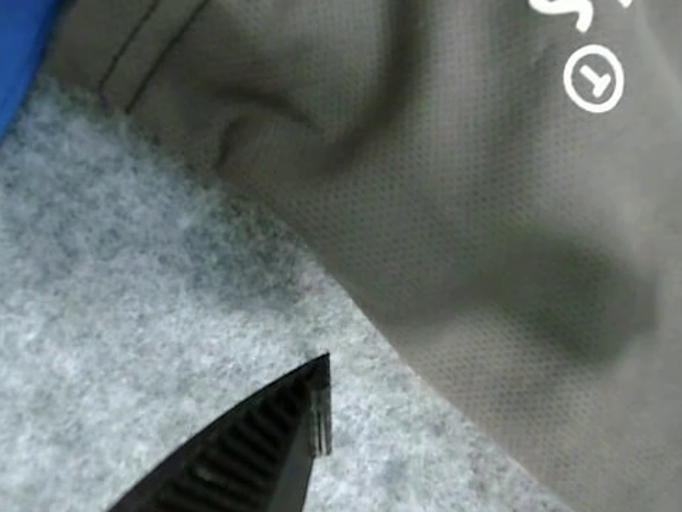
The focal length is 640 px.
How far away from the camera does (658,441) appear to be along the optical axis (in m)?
0.12

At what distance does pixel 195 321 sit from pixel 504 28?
8.1 cm

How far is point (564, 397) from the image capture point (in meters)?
0.12

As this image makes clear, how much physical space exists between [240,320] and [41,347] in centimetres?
4.0

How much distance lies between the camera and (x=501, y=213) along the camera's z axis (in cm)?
11.5

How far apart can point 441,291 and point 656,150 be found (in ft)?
0.16

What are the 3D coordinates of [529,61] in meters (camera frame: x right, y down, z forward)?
(0.034, -0.035, 0.114)

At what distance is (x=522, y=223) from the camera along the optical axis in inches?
4.52

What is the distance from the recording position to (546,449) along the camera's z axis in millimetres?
122

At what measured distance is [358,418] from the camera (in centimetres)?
13.5

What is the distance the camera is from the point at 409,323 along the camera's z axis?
4.72 inches

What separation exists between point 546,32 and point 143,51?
73mm

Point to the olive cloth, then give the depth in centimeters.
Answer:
(476,195), 11.4 centimeters

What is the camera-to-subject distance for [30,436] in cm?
13.1

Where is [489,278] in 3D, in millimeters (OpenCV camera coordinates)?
(28, 4, 118)
